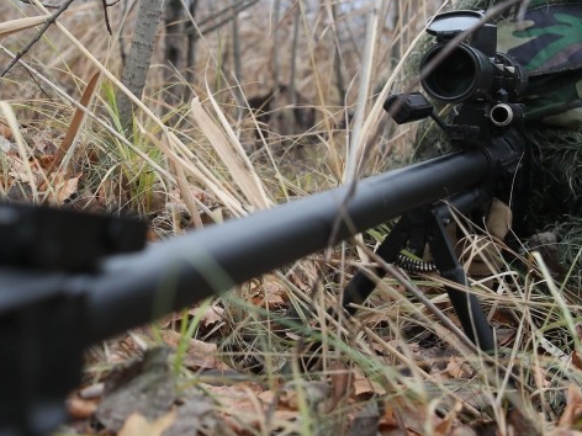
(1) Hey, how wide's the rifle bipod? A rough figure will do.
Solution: 0.18 m
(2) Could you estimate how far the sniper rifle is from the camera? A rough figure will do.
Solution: 0.63 m
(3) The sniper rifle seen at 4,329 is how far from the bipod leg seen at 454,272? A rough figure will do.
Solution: 0.60 m
